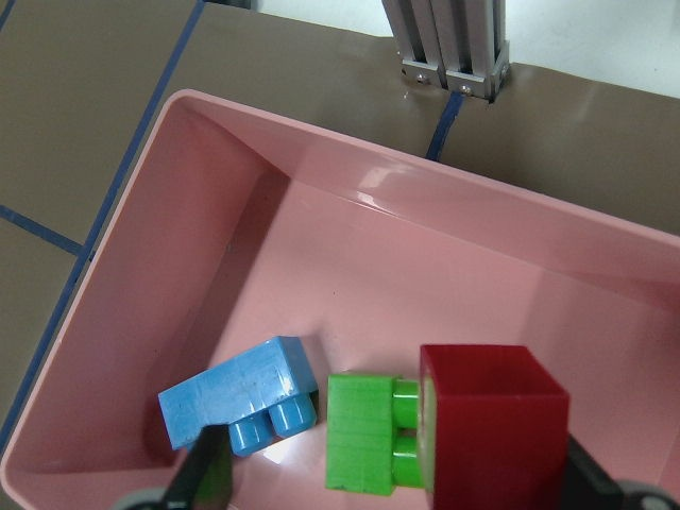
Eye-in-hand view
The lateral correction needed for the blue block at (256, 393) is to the left.
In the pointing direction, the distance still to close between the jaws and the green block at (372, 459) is 10.4 cm.
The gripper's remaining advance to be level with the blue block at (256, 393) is 13.7 cm.
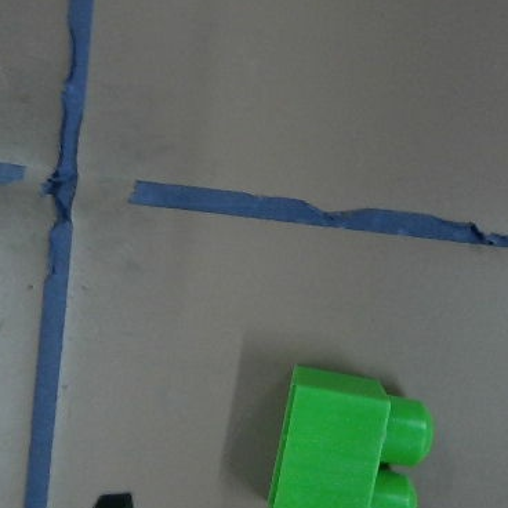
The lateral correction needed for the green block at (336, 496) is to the right.
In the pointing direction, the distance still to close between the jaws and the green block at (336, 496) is 8.5 cm.
